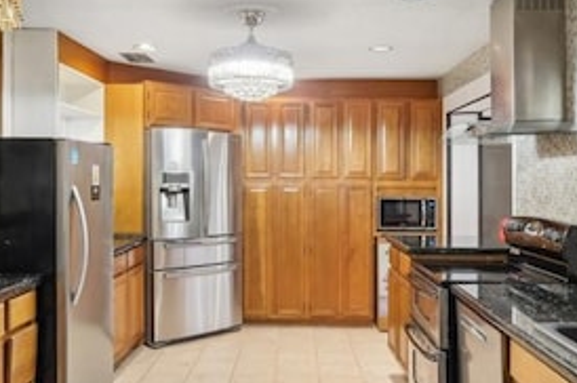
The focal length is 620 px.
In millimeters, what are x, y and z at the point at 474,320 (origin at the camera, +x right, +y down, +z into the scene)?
(752, 520, 2473)

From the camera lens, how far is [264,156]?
5.71 m

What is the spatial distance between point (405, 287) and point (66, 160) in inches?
87.9

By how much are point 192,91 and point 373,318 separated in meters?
2.65

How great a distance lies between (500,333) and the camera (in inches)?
86.3

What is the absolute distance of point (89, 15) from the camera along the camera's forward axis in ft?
12.2

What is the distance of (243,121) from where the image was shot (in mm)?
5709

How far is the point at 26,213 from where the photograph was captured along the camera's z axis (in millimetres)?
2913

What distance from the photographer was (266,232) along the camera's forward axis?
5.72 m

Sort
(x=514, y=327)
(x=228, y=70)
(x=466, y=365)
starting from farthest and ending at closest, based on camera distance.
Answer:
(x=228, y=70) > (x=466, y=365) > (x=514, y=327)

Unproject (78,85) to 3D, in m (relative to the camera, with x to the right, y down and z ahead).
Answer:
(-1.62, -0.83, 4.84)

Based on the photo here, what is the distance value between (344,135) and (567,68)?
2.86m

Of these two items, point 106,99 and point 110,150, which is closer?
point 110,150

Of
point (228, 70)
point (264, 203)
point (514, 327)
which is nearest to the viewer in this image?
point (514, 327)

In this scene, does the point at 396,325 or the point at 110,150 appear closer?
the point at 110,150

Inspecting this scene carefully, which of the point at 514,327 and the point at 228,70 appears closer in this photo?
the point at 514,327

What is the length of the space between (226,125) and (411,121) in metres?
1.71

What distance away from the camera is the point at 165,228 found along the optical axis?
5.02 metres

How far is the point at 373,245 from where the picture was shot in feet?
18.8

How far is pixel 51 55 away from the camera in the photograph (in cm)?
403

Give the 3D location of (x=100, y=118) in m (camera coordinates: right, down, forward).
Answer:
(-1.56, -0.61, 5.17)

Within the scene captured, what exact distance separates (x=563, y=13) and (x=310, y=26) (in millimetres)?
1540

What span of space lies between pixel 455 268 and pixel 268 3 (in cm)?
181
